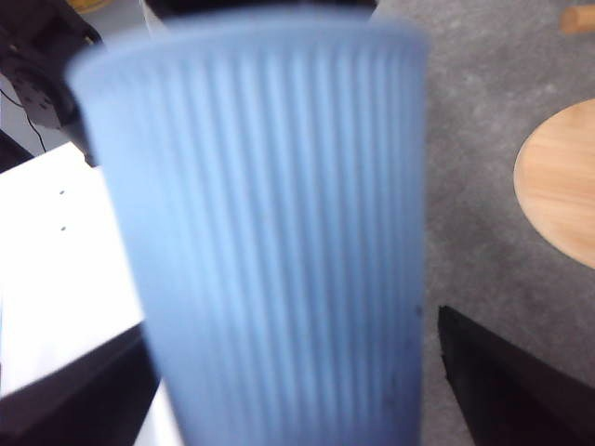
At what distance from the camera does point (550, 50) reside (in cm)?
36.6

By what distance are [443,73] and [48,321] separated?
0.40 meters

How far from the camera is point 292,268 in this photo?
69mm

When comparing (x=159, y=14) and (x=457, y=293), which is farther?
(x=457, y=293)

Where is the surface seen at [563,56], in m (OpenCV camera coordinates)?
(0.220, -0.141, 0.359)

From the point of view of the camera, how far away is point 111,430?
9.1cm

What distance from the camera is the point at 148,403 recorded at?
0.11 meters

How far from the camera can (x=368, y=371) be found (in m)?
0.08

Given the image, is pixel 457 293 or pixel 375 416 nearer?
pixel 375 416

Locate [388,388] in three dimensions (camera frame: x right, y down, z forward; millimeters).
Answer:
(16, 33, 82)

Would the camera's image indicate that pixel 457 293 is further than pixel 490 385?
Yes

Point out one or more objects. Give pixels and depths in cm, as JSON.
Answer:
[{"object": "cup", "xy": [270, 242], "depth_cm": 6.8}]

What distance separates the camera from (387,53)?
68 millimetres

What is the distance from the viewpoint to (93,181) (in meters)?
0.43

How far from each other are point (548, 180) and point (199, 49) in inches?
11.63

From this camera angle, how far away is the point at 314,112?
2.52 inches

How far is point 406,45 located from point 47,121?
1.222ft
